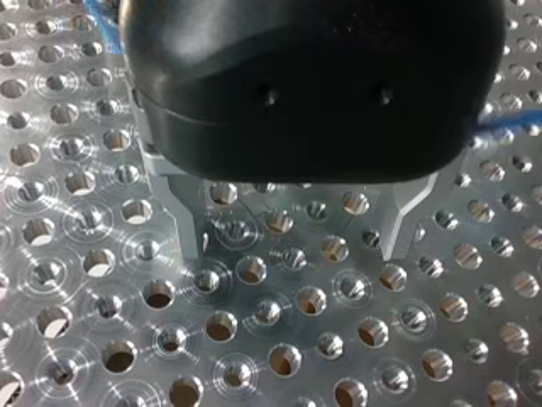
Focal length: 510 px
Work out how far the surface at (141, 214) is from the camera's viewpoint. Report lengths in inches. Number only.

6.3

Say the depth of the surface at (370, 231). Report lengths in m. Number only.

0.170

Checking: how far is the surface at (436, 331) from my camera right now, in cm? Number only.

15.5

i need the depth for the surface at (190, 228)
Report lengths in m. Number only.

0.142

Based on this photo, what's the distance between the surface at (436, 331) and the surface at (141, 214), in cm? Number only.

9.7

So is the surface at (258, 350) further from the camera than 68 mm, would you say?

Yes.

